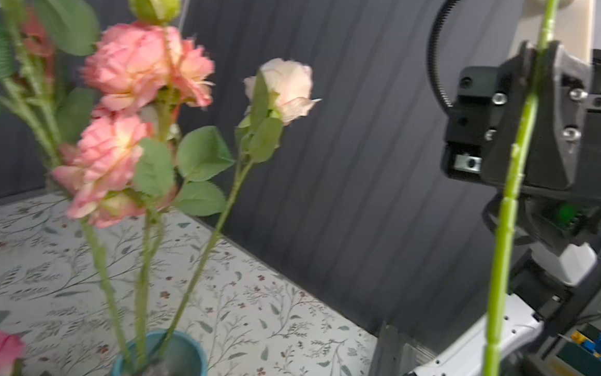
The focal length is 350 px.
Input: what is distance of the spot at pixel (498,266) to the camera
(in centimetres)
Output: 13.5cm
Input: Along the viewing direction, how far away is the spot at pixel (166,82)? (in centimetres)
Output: 22.5cm
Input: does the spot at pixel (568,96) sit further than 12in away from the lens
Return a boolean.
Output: False
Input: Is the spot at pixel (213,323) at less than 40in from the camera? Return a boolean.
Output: True
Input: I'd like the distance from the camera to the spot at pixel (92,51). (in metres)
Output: 0.230m
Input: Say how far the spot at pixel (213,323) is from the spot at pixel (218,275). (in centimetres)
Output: 11.9cm
